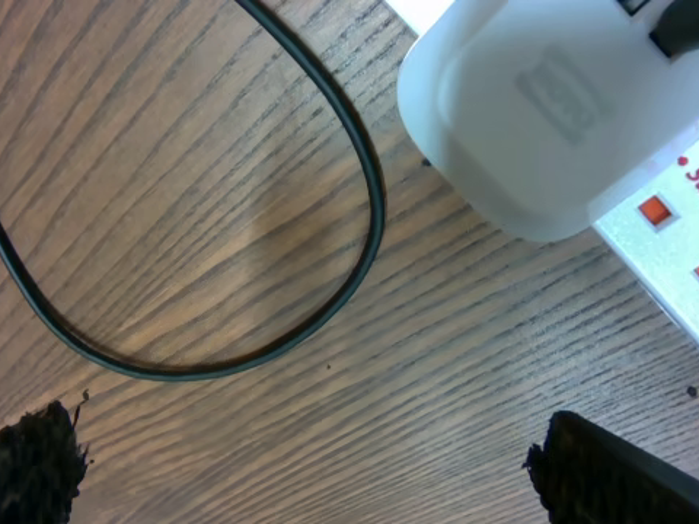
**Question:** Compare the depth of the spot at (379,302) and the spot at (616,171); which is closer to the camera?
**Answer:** the spot at (616,171)

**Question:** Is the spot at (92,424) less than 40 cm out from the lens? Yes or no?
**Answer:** yes

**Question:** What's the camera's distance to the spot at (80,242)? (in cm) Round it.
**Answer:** 18 cm

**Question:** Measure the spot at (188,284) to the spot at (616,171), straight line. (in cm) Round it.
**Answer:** 14 cm

